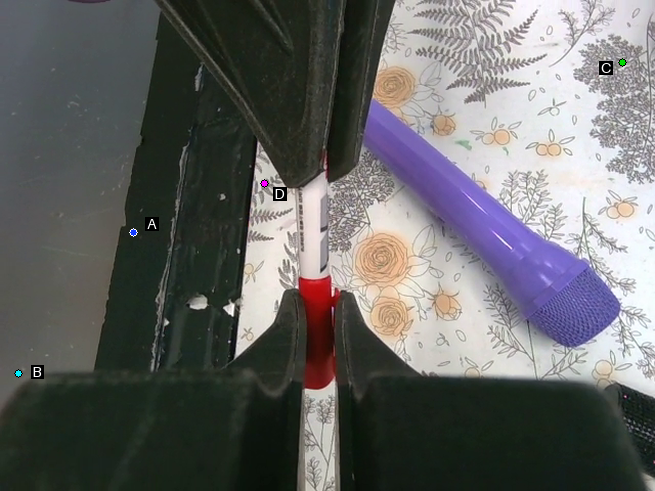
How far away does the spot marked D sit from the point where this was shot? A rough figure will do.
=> 33cm
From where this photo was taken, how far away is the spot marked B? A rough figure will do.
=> 34cm
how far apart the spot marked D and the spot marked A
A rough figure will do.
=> 13cm
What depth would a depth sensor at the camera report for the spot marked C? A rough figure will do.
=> 29cm
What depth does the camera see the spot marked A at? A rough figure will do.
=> 35cm
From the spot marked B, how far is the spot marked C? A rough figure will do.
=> 54cm
